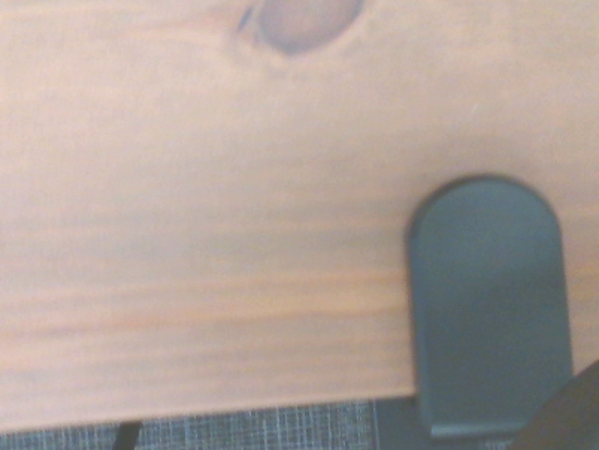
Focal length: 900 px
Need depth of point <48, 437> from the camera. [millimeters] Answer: 952 millimeters
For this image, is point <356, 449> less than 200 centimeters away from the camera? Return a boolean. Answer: true
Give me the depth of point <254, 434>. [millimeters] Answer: 967 millimeters
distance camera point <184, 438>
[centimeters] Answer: 96.1 centimeters
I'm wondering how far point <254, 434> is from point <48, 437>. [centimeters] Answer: 21.8 centimeters
